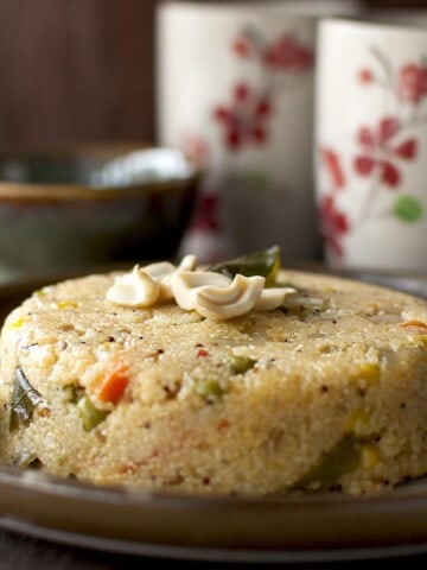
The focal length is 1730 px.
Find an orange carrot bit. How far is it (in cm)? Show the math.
Pixel: (113, 384)
Opposite edges: (101, 400), (126, 363)
Size in pixels = √((126 - 101)² + (400 - 363)²) = 45 px
Actual size ≈ 1.0 cm
Depth = focal length × actual size / size in pixels = 1730 × 1.0 / 45 = 38.4 cm
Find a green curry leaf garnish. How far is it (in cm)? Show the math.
Pixel: (253, 265)
Opposite edges: (210, 270), (279, 261)
Size in pixels = √((279 - 210)² + (270 - 261)²) = 70 px
Actual size ≈ 1.8 cm
Depth = focal length × actual size / size in pixels = 1730 × 1.8 / 70 = 44.5 cm
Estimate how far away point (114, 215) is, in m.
0.574
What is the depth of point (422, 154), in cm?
54.1
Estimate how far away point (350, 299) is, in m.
0.446
